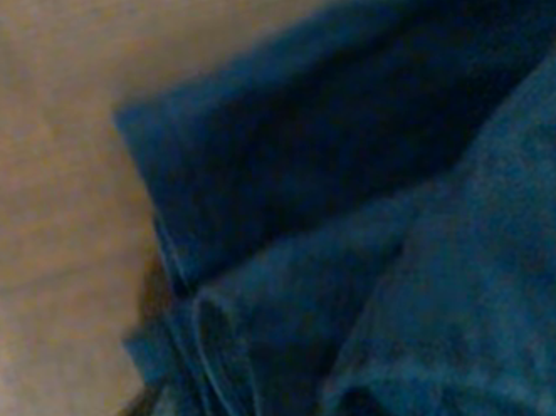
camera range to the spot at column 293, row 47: 154 millimetres
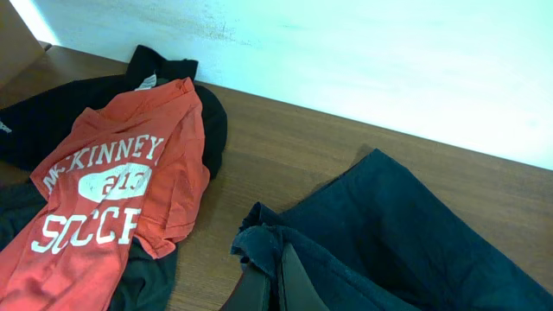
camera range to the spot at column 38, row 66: 591 millimetres
